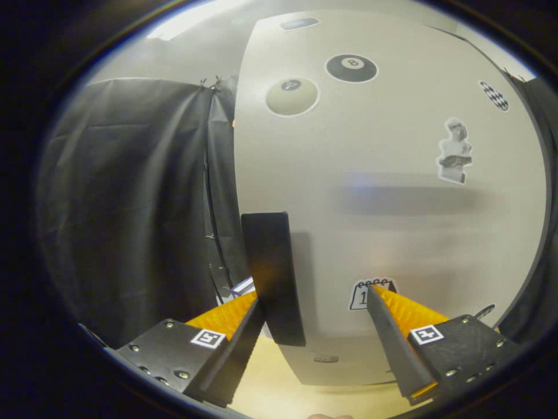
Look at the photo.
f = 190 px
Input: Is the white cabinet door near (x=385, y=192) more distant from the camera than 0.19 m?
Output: No
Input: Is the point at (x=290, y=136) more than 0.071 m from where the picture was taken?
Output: Yes
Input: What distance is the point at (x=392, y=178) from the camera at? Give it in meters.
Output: 0.110 m
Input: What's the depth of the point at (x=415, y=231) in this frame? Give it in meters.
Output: 0.108 m
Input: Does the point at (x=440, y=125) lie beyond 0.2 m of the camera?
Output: No
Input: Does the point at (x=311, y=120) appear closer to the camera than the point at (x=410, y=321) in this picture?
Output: No
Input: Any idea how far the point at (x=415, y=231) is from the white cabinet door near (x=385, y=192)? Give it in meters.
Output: 0.041 m
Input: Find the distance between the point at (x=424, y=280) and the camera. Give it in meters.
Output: 0.108 m
